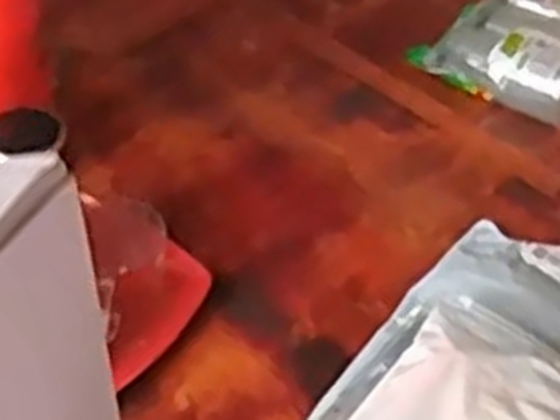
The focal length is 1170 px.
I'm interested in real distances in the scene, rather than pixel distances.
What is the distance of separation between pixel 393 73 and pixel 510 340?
0.40m

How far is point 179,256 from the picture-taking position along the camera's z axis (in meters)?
0.98

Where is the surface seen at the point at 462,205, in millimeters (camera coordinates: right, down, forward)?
(167, -5, 1069)

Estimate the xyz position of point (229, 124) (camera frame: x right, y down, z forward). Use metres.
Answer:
(-0.049, -0.083, 1.141)

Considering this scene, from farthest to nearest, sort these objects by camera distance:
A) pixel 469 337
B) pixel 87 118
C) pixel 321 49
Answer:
pixel 321 49, pixel 87 118, pixel 469 337

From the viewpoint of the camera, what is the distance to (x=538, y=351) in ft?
2.94

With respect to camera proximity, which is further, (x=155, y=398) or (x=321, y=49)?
(x=321, y=49)

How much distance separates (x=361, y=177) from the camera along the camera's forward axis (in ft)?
3.60

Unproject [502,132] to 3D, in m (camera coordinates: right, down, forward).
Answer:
(0.223, -0.077, 1.161)

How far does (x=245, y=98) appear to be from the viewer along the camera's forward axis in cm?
116.5

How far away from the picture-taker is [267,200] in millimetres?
1079

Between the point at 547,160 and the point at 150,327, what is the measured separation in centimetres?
43.4

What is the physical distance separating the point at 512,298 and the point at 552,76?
26.9 centimetres

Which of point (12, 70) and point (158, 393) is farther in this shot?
point (12, 70)

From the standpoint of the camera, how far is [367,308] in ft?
3.24

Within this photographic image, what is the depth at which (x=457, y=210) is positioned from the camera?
106.8 centimetres

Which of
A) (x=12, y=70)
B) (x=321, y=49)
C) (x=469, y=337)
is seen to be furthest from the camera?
(x=321, y=49)

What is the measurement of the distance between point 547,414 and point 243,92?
47.4 centimetres

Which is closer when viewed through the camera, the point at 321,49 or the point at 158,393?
the point at 158,393

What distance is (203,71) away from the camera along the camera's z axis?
1.19m

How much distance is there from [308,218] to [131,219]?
198 millimetres

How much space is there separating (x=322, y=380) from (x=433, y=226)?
199 millimetres

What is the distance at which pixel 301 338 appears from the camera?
969 mm
